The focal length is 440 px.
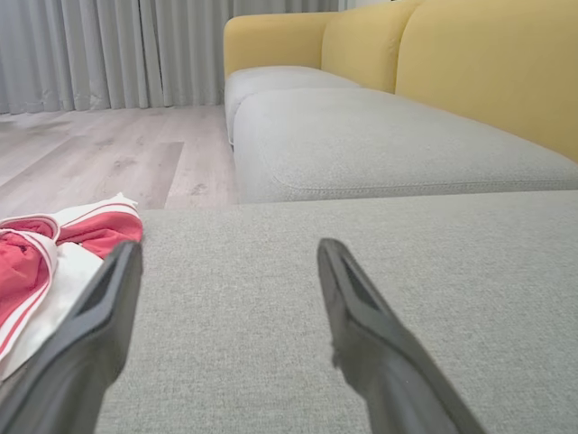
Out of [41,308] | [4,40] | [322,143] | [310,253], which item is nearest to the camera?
[41,308]

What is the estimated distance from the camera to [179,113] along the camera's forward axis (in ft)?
11.23

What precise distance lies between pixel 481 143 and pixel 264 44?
7.492 ft

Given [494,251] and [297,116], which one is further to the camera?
[297,116]

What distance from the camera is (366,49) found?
2.02 meters

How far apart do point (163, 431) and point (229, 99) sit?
207.9 cm

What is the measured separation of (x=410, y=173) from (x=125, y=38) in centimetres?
345.6

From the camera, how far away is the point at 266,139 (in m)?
0.99

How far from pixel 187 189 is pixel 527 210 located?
1.40 metres

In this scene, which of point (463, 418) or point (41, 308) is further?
point (41, 308)

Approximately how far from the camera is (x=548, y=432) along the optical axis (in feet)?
0.75

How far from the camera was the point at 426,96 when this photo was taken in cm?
149.8

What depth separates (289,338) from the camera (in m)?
0.28

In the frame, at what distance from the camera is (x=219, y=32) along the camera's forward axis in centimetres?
360.7

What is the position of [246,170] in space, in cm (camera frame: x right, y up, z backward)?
(-9.9, 10.7, -101.9)

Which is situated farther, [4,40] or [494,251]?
[4,40]

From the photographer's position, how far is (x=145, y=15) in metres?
3.46

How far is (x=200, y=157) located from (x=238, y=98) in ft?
1.41

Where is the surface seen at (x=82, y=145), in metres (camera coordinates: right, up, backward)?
(-1.181, 0.412, -2.393)

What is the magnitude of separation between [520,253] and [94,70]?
385.4 centimetres

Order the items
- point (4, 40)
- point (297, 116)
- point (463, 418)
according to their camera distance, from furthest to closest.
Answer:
point (4, 40), point (297, 116), point (463, 418)

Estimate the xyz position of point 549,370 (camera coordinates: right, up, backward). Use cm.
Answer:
(14.6, -8.7, -26.3)

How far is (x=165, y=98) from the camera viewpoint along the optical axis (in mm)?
3720
